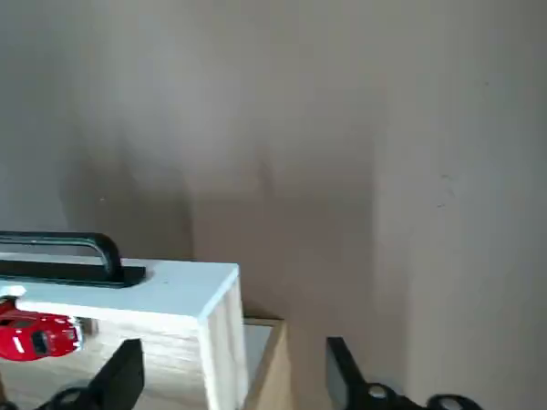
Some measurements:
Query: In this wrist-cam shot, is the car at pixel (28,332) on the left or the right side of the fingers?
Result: Left
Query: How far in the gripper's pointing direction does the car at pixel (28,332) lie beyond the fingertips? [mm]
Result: Around 101 millimetres
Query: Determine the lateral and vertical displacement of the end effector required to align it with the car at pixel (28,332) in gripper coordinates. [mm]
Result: Left: 162 millimetres and down: 41 millimetres
